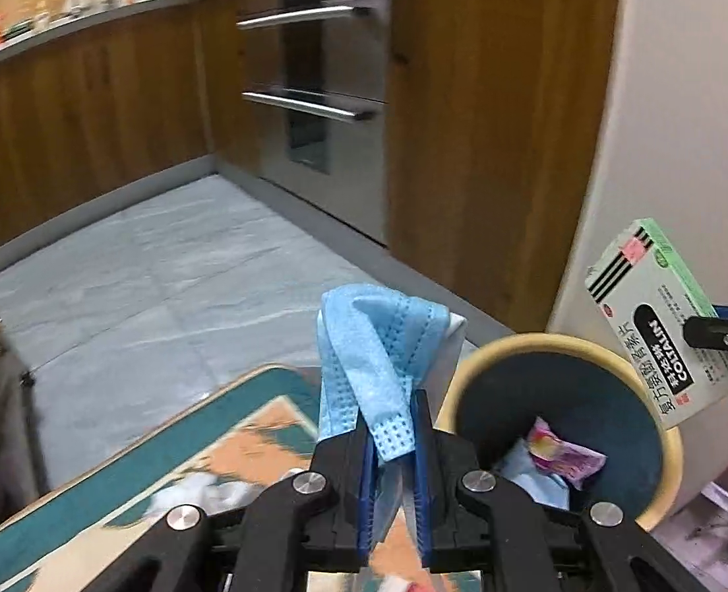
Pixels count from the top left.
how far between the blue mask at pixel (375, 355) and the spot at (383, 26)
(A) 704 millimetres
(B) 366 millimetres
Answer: (A) 704 millimetres
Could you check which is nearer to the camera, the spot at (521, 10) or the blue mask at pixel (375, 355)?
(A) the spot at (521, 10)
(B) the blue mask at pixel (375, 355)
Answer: (B) the blue mask at pixel (375, 355)
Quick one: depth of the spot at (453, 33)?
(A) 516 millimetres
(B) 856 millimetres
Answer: (A) 516 millimetres
